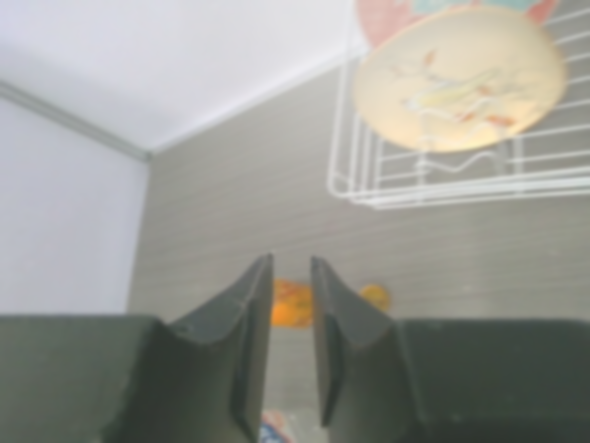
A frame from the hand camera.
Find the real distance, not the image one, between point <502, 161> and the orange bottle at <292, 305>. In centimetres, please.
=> 31.2 cm
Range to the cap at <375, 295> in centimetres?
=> 47.3 cm
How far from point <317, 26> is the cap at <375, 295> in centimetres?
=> 45.2 cm
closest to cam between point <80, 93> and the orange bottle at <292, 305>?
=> the orange bottle at <292, 305>
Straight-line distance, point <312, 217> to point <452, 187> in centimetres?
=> 21.4 cm
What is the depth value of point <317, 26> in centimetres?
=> 60.5 cm
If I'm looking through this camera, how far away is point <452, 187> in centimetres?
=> 45.4 cm
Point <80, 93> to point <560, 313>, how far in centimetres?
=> 92.6 cm
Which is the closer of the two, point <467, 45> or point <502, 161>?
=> point <467, 45>
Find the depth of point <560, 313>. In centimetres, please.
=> 35.8 cm
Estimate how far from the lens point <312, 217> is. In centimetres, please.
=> 57.8 cm
